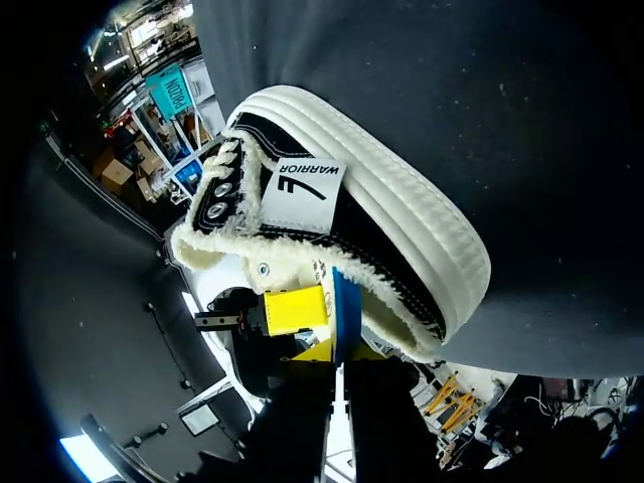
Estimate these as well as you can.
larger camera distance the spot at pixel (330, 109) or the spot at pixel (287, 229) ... the spot at pixel (330, 109)
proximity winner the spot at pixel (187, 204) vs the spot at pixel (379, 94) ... the spot at pixel (379, 94)
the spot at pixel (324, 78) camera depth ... 9.2 cm
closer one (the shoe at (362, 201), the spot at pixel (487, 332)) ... the shoe at (362, 201)
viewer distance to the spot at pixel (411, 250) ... 7.7 cm
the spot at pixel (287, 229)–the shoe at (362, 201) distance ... 3.3 cm
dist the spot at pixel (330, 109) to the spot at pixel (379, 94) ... 4.0 cm
